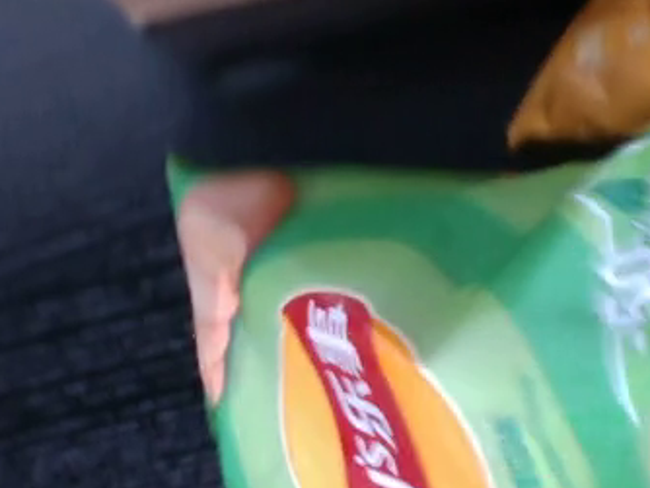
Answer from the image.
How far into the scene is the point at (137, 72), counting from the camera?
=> ~0.324m
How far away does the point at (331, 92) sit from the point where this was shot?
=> ~0.318m
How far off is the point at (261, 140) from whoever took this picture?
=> ~0.319m
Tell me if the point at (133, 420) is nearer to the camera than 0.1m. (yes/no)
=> no
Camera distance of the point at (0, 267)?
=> ~0.326m
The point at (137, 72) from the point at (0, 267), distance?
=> ~0.067m
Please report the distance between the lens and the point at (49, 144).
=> ~0.326m
